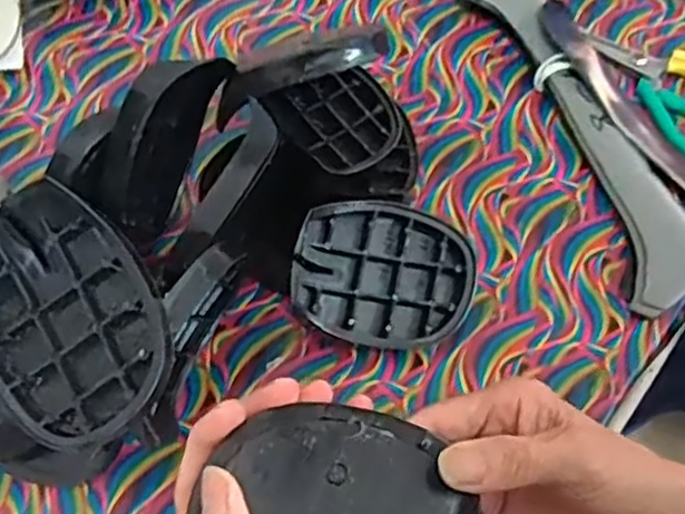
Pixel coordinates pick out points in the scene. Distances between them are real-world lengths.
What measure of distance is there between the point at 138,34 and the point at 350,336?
315 millimetres

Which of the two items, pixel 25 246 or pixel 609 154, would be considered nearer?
pixel 25 246

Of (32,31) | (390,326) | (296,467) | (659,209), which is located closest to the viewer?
(296,467)

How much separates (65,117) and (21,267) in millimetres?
219

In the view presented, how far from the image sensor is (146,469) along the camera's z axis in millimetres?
416

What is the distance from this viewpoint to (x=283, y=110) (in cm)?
47.4

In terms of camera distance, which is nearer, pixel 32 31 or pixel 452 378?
pixel 452 378

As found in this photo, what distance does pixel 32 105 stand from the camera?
557mm

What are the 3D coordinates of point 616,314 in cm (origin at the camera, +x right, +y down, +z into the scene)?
(17.9, 3.9, 48.2)

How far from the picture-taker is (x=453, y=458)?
294mm

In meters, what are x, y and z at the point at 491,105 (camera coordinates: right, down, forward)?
(0.112, -0.111, 0.568)

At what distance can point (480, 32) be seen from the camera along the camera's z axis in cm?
61.0

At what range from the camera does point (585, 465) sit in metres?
0.300

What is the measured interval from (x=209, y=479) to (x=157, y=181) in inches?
8.97

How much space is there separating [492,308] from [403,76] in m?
0.202

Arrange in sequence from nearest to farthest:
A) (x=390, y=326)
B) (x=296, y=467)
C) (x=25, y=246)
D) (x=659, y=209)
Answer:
(x=296, y=467) → (x=25, y=246) → (x=390, y=326) → (x=659, y=209)

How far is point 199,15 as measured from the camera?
2.002ft

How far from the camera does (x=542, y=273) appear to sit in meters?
0.492

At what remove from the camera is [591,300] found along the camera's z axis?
1.597ft

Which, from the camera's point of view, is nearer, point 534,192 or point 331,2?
point 534,192

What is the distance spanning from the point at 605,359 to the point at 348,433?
0.230 m

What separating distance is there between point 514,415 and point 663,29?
432mm

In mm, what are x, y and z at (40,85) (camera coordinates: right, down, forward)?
(-223, -125, 565)
